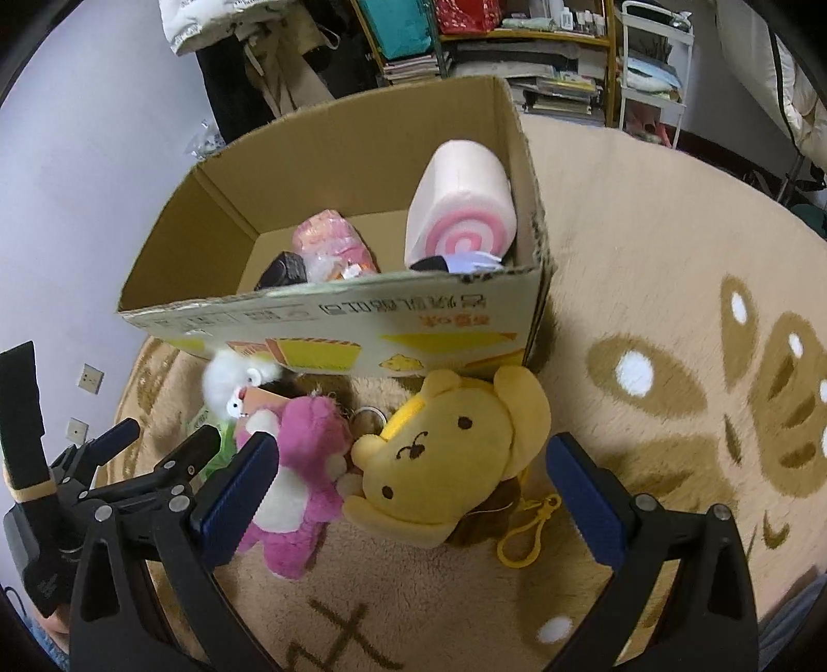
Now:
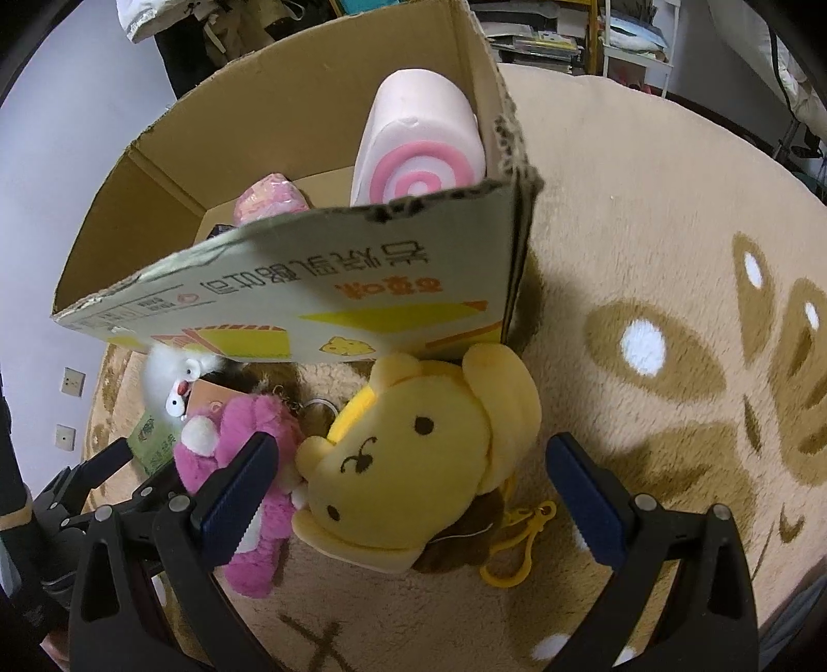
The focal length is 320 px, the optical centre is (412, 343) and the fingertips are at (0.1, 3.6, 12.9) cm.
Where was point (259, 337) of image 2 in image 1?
[333, 350]
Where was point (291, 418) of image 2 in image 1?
[343, 420]
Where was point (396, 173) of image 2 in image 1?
[448, 231]
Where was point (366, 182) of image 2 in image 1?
[423, 237]
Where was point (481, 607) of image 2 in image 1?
[494, 588]
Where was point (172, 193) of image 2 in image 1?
[230, 215]
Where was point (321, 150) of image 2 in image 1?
[372, 194]
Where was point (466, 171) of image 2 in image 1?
[501, 231]
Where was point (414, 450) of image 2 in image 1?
[456, 441]
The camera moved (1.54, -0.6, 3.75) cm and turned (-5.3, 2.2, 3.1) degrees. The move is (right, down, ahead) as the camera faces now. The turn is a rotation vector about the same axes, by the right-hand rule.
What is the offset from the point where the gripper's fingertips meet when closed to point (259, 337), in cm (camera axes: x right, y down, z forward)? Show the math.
Match in image 1: (333, 350)
Lens distortion: too large to triangulate
Depth by eye ≈ 11.5 cm
Right of the camera ≈ -6.0 cm
Down from the camera ≈ -0.2 cm
From the fingertips = (right, down, depth) − fingertips = (-6.0, -0.2, 11.5) − (0.1, 3.6, 12.9) = (-6.1, -3.8, -1.4) cm
If I closed now, would that point be between the fingertips? no
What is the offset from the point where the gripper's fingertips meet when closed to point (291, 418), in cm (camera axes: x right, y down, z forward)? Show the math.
Match in image 1: (343, 420)
Lens distortion: too large to triangulate
Depth by eye ≈ 14.9 cm
Right of the camera ≈ -6.0 cm
Down from the camera ≈ 3.8 cm
From the fingertips = (right, down, depth) − fingertips = (-6.0, 3.8, 14.9) − (0.1, 3.6, 12.9) = (-6.1, 0.2, 2.0) cm
If I closed now, would that point be between the fingertips? no
